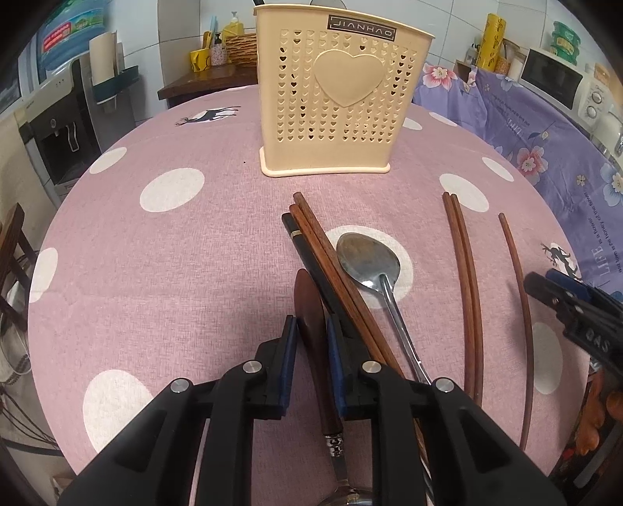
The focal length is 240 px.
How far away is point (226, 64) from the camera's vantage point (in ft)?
2.284

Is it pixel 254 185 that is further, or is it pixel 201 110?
pixel 201 110

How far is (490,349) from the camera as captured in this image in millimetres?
125

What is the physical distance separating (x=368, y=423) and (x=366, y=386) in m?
0.054

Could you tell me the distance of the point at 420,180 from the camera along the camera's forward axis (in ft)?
0.764

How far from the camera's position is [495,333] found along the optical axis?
0.433 ft

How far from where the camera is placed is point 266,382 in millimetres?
72

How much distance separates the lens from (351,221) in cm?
18.3

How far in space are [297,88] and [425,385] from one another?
0.194 m

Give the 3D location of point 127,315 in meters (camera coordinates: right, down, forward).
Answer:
(-0.122, 0.036, 0.121)

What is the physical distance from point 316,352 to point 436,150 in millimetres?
332

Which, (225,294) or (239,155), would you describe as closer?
(225,294)

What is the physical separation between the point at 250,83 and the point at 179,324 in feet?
2.398

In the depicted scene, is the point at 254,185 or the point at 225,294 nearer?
the point at 225,294

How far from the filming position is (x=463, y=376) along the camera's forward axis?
11.5cm

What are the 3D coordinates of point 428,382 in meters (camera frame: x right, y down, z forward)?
(0.066, 0.069, 0.112)

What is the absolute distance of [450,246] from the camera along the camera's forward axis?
178 mm
